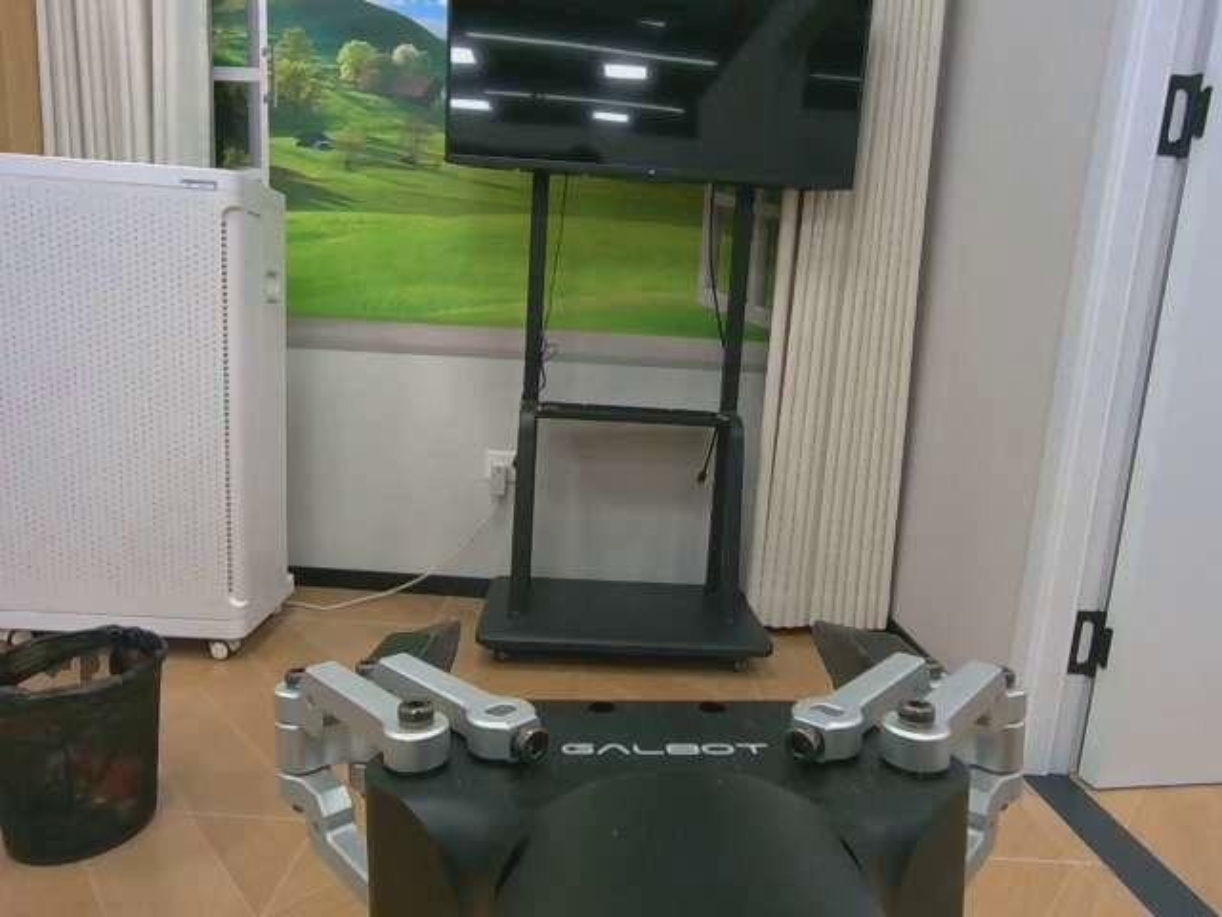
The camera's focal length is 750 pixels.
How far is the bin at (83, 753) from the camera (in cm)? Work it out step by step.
Actual span ~ 32.6 cm
Edge pixels: (83, 631), (83, 858)
Apparent span = 858 - 631 = 227 px
Distance = focal length * actual span / apparent span = 750 * 32.6 / 227 = 107.7 cm
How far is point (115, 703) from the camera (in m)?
1.048
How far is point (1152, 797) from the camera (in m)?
1.378
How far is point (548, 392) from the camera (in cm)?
205.8
